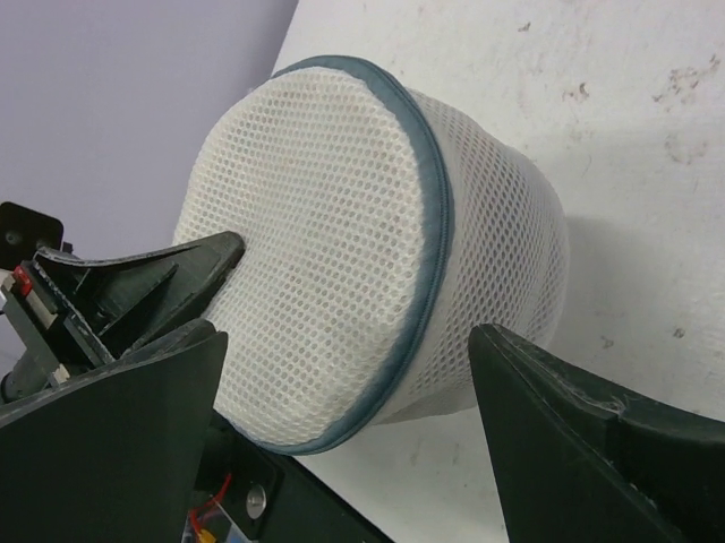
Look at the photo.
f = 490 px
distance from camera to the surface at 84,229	662 millimetres
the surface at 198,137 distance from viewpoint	740 millimetres
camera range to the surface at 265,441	195 millimetres
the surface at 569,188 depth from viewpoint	339 millimetres
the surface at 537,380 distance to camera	99 millimetres
